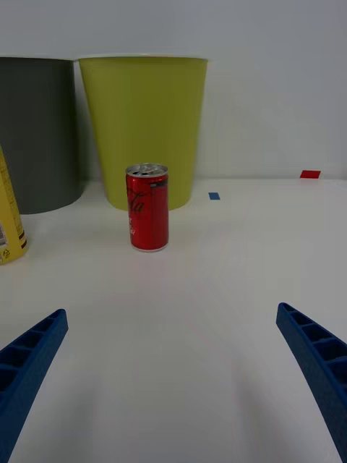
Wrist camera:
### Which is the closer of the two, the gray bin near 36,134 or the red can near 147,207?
the red can

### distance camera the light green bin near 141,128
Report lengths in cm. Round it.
40 cm

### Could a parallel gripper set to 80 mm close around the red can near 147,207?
yes

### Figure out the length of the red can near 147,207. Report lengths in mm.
111 mm

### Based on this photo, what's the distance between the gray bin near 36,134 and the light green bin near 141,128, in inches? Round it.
6 in

